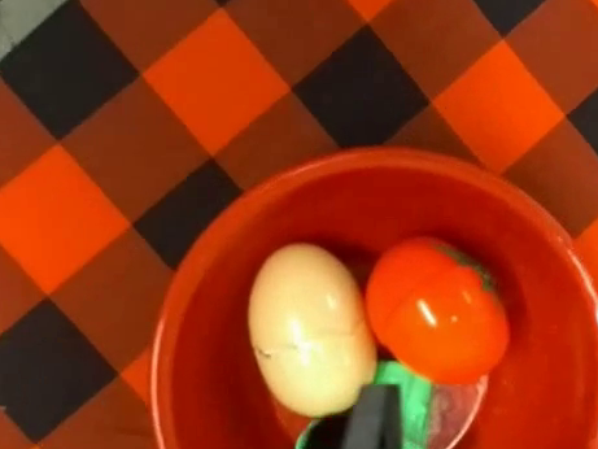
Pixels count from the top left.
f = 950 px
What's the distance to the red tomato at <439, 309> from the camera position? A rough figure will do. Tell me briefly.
Depth: 13 inches.

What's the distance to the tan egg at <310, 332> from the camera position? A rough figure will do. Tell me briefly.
Depth: 13 inches.

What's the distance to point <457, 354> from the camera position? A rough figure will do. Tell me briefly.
Depth: 13 inches.

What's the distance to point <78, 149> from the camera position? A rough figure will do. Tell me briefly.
Depth: 16 inches.

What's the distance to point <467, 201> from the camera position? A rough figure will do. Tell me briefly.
Depth: 14 inches.

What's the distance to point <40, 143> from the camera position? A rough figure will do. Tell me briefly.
Depth: 16 inches.

